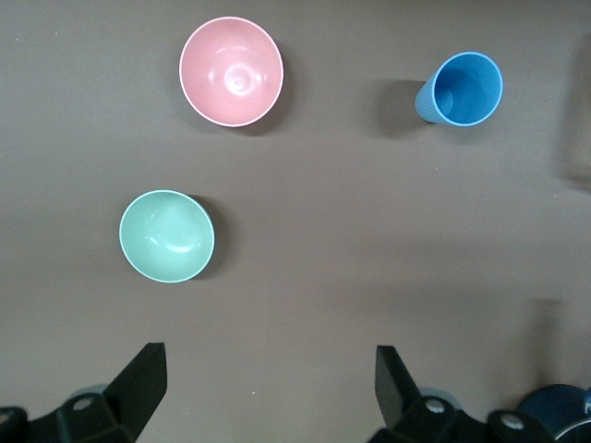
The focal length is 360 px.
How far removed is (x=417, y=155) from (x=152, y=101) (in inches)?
15.68

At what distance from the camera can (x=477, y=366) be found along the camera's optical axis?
0.593m

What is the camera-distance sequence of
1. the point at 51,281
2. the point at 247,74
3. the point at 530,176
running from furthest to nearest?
1. the point at 51,281
2. the point at 530,176
3. the point at 247,74

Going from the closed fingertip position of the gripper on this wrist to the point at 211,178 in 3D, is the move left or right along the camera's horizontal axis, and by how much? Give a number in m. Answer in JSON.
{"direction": "left", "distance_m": 0.119}

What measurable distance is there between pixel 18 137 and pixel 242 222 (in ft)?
1.181

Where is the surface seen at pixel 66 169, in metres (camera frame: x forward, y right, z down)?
(0.541, -0.354, -0.082)

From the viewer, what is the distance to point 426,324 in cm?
58.0

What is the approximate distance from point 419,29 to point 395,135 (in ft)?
0.482

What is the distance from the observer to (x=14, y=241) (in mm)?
562

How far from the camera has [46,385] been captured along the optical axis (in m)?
0.610

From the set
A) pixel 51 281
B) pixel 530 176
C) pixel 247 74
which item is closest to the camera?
pixel 247 74

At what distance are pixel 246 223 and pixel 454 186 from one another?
322mm

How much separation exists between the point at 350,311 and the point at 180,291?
0.276m

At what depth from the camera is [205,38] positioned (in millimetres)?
464

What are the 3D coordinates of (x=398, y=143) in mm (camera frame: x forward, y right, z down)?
(526, 148, -117)

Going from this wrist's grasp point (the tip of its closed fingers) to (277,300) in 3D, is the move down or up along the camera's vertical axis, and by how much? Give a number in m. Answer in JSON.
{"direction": "down", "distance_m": 0.065}

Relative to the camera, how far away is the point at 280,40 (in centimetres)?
50.2

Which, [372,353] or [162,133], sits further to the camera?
[372,353]

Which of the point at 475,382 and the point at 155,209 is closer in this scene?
the point at 155,209

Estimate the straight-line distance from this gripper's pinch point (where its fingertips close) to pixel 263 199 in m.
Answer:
0.395

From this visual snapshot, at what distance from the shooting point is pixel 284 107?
20.43 inches

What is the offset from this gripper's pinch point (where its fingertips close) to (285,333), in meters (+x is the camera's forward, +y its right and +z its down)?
(0.422, -0.009, 0.122)

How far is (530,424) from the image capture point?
9.4 cm

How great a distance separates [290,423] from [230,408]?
0.108 meters

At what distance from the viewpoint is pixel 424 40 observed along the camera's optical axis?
49.9cm

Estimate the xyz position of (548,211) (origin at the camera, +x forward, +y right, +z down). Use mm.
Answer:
(543, 384, -17)
